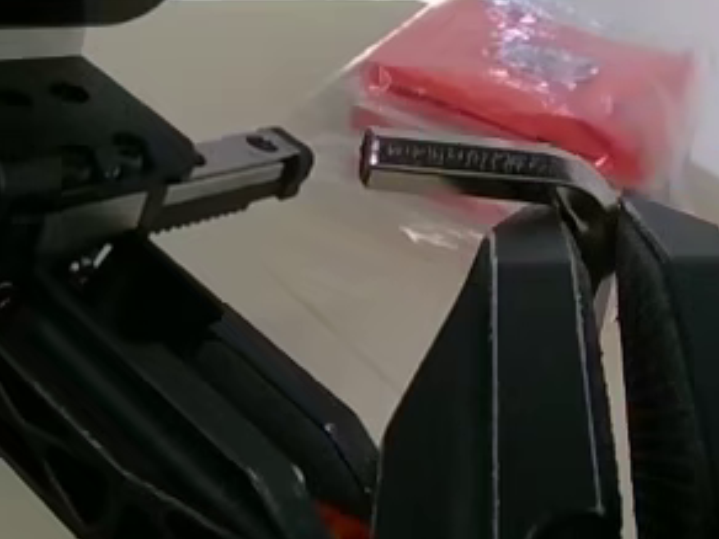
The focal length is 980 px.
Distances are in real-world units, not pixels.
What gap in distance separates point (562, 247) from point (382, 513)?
0.097ft

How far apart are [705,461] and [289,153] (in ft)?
0.419

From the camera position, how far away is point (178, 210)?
158 millimetres

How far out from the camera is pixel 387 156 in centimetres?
10.6

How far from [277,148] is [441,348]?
4.40 inches

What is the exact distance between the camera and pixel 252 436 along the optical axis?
118 millimetres

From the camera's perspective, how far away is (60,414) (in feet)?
0.397

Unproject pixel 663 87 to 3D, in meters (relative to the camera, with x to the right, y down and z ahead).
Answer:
(0.200, -0.119, 0.617)

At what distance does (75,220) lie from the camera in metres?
0.136

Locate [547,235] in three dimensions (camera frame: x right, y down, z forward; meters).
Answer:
(0.017, -0.003, 0.085)

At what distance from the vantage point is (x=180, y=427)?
0.117 metres

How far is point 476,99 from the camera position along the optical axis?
1.743 feet

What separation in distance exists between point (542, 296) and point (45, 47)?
10.9cm

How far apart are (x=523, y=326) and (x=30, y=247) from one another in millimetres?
82

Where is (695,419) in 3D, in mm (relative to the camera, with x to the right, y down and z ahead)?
(22, 10, 64)

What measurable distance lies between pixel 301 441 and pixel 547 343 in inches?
2.60

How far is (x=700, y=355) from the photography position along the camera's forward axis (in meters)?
0.068

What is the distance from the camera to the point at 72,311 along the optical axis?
0.425 ft
